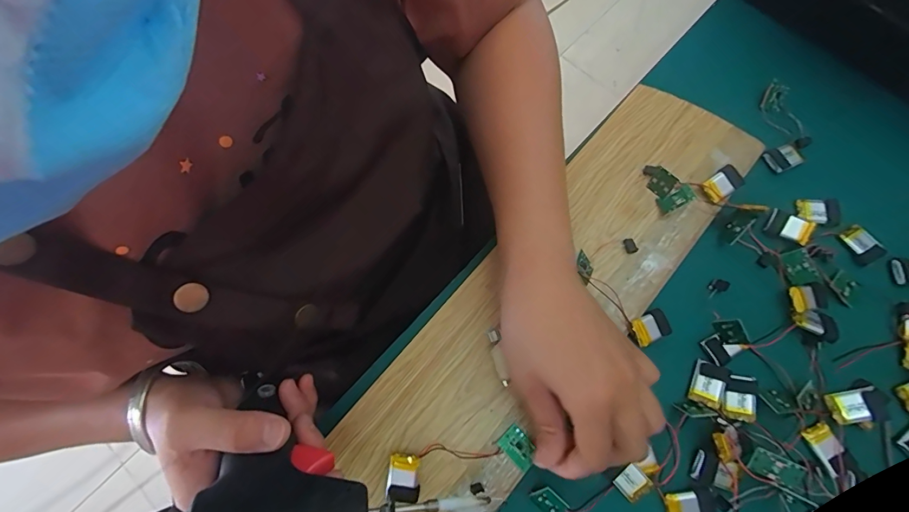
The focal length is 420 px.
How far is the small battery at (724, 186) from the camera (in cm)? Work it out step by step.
Opposite edges: (706, 197), (738, 171)
Physical size ≈ 3.3 cm
Size in pixels = sqrt((738 - 706)^2 + (197 - 171)^2) = 41 px
Depth = focal length * physical size / size in pixels = 420 * 3.3 / 41 = 33.8 cm
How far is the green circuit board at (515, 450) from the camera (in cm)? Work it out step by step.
Opposite edges: (502, 434), (532, 463)
Physical size ≈ 2.9 cm
Size in pixels = sqrt((532 - 502)^2 + (463 - 434)^2) = 42 px
Depth = focal length * physical size / size in pixels = 420 * 2.9 / 42 = 29.0 cm
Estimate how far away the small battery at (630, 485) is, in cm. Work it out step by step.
Opposite edges: (624, 468), (648, 492)
Physical size ≈ 2.3 cm
Size in pixels = sqrt((648 - 624)^2 + (492 - 468)^2) = 34 px
Depth = focal length * physical size / size in pixels = 420 * 2.3 / 34 = 28.4 cm
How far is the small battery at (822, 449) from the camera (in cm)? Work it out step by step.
Opposite edges: (803, 429), (837, 476)
Physical size ≈ 4.1 cm
Size in pixels = sqrt((837 - 803)^2 + (476 - 429)^2) = 58 px
Depth = focal length * physical size / size in pixels = 420 * 4.1 / 58 = 29.7 cm
